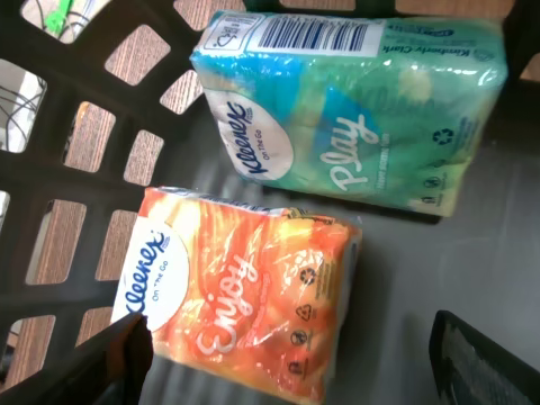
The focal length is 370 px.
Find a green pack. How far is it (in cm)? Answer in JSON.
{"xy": [351, 100], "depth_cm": 8.7}
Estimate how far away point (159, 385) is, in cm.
14.2
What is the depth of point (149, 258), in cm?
11.5
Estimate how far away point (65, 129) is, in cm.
10.1
